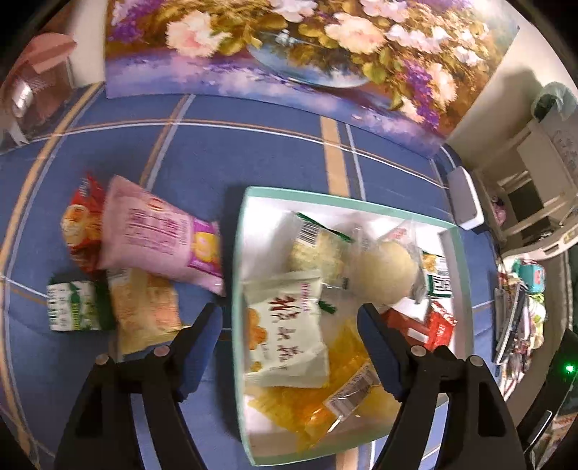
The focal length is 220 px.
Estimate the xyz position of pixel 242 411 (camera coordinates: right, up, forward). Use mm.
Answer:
(-34, -121, 130)

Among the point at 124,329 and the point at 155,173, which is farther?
the point at 155,173

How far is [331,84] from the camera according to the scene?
0.236 m

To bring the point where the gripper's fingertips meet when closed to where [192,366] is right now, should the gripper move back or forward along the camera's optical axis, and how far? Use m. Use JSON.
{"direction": "back", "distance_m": 0.061}

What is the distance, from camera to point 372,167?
272 mm

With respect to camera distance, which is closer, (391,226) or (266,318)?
(266,318)

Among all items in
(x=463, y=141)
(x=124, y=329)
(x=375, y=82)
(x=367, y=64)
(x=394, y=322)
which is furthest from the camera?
(x=463, y=141)

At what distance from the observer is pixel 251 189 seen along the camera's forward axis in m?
0.173

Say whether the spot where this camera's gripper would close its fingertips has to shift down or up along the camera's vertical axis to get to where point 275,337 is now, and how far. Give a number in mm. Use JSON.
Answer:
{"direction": "down", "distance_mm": 28}

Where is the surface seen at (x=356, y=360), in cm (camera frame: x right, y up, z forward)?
(4.9, -8.1, 14.0)

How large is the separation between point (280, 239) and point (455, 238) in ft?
0.818

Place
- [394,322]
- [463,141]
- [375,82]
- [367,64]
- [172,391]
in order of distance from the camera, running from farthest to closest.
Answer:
[463,141]
[375,82]
[367,64]
[394,322]
[172,391]

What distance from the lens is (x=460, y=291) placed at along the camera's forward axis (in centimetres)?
23.2

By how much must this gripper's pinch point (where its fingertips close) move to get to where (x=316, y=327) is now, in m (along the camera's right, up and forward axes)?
(0.020, -0.020, 0.015)

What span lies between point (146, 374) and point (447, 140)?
64.4 cm

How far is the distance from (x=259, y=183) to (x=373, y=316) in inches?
6.60

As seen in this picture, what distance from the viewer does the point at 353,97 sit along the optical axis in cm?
25.3

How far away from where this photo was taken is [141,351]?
0.438 feet

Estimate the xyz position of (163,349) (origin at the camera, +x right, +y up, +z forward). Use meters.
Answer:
(-0.048, -0.039, 0.069)

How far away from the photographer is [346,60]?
7.99 inches

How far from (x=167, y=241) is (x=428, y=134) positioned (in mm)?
406

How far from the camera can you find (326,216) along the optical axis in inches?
8.42

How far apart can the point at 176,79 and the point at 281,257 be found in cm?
28.1

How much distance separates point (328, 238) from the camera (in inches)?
7.36

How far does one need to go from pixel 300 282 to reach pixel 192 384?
0.105m

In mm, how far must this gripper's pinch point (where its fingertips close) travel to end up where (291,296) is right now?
22

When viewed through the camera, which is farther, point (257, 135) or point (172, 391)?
point (257, 135)
